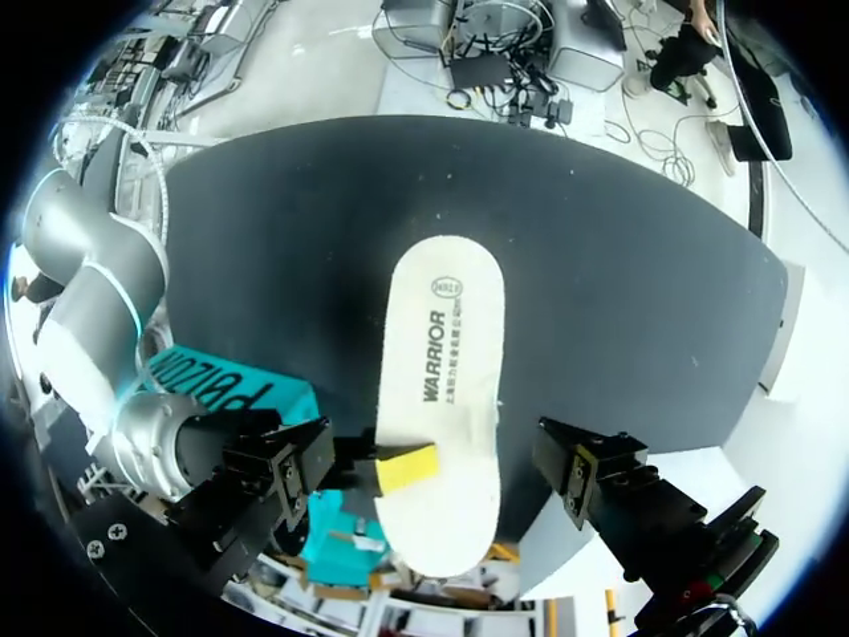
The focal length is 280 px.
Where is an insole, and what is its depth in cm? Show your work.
Location: (443, 339)
Opposite edges: (378, 405), (497, 407)
Apparent size = sqrt((497 - 378)^2 + (407 - 405)^2) = 119 px
True size: about 6.9 cm
Distance from the camera = focal length * true size / apparent size = 280 * 6.9 / 119 = 16.2 cm
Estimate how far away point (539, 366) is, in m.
0.301
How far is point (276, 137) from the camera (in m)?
0.253
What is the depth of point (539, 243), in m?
0.256
